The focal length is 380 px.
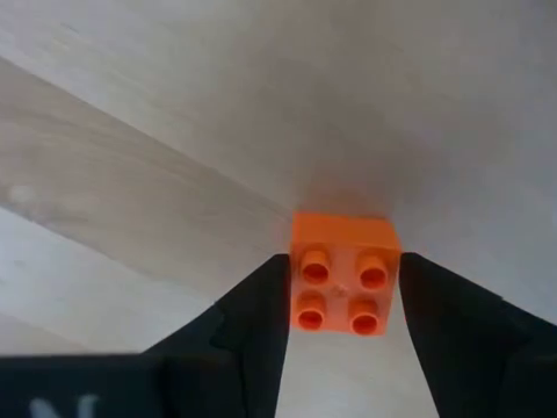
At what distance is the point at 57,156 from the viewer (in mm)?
125

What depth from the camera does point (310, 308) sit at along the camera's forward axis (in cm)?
11.1

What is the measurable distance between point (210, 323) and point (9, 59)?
103 millimetres

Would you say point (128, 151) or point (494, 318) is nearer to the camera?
point (494, 318)

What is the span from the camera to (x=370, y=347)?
0.485 feet

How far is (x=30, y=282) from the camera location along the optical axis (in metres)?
0.147

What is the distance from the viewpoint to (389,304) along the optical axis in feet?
0.369

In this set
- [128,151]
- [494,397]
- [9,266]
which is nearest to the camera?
[494,397]

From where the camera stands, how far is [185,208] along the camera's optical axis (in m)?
0.129

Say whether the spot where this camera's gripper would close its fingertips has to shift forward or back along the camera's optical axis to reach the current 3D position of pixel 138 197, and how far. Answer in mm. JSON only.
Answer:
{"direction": "forward", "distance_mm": 21}

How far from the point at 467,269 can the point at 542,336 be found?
3.01 inches

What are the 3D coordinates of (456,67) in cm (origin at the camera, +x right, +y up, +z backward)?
(5.1, 4.1, -10.4)

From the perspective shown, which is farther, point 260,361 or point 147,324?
point 147,324

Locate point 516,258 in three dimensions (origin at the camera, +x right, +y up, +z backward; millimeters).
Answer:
(85, -18, -127)

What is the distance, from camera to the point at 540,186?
4.55 inches

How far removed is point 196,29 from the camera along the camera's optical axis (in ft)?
0.348

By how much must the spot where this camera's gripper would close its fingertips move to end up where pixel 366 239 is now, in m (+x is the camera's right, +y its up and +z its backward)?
(0.007, 0.009, -0.003)

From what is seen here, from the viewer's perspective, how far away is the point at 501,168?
11.4cm

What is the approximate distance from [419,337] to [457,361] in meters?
0.018

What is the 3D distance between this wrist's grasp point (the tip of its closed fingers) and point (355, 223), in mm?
19

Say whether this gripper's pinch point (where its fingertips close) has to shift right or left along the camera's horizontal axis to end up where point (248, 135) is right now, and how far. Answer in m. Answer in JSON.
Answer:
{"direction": "left", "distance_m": 0.028}

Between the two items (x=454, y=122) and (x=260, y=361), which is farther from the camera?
(x=454, y=122)

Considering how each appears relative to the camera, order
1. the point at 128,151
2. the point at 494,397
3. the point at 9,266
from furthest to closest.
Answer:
1. the point at 9,266
2. the point at 128,151
3. the point at 494,397

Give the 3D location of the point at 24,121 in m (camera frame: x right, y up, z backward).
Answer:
(-0.078, 0.027, -0.121)

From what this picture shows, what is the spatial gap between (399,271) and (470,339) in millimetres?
39

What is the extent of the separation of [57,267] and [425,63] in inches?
5.63
